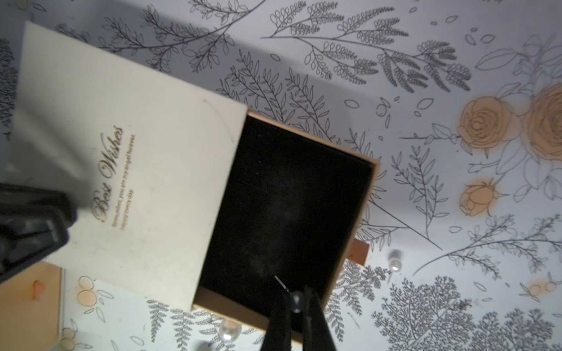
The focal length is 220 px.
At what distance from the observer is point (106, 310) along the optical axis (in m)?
0.149

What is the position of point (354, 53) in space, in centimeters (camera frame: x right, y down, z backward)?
(4.0, -6.1, -11.5)

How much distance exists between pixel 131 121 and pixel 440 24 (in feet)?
0.510

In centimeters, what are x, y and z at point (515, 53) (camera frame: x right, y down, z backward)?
(12.3, -6.0, -10.7)

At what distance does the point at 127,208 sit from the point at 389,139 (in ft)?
0.440

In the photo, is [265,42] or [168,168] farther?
[265,42]

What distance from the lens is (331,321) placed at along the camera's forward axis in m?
0.136

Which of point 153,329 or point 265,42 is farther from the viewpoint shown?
point 153,329

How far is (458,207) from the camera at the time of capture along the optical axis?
0.392ft

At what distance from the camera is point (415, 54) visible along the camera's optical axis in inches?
4.40

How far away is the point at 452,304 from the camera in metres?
0.127

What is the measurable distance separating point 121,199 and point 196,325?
95mm

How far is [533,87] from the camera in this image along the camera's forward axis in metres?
0.108

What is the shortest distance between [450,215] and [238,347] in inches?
6.05

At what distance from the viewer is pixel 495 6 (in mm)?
105

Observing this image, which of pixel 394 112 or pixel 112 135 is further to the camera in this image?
pixel 394 112

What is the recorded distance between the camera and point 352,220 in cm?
9.5

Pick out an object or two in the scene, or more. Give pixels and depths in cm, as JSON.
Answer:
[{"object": "cream jewelry box", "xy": [132, 132], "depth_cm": 9.5}, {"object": "pearl earring", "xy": [296, 303], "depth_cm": 9.0}]
